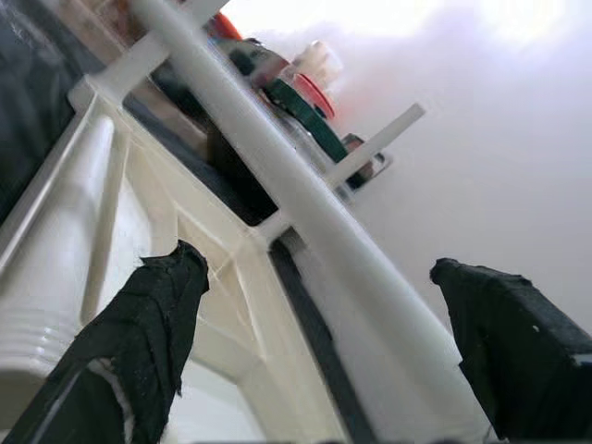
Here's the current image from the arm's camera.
larger camera distance the surface at 34,285 or the surface at 484,326: The surface at 34,285.
farthest of the surface at 264,380 and the surface at 39,222: The surface at 264,380.
nearer the camera, the surface at 37,261 or the surface at 258,429: The surface at 37,261.
